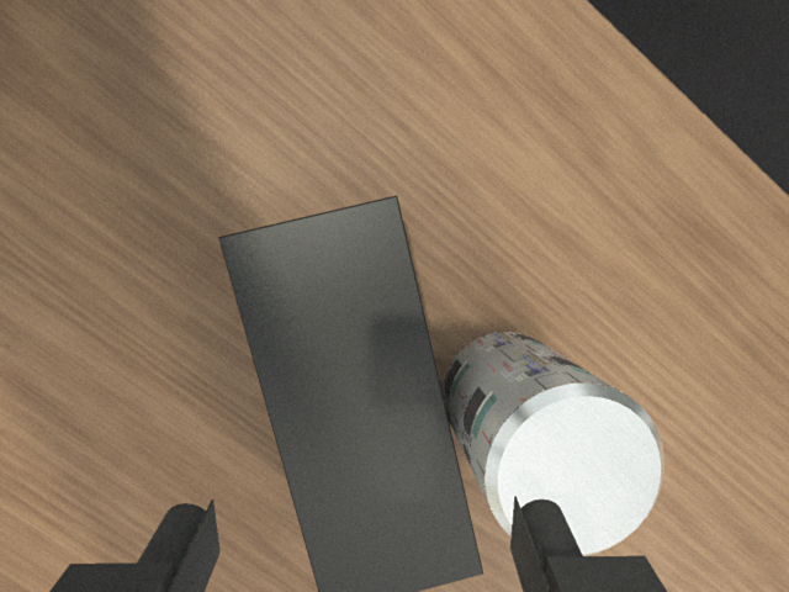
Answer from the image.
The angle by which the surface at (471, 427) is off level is 90 deg.
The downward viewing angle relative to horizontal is 82 deg.
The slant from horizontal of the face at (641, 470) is 0 deg.
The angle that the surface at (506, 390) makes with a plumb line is 0 deg.
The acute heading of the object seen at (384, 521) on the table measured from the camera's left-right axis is 77 deg.
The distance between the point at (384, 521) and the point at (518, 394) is 9 cm.
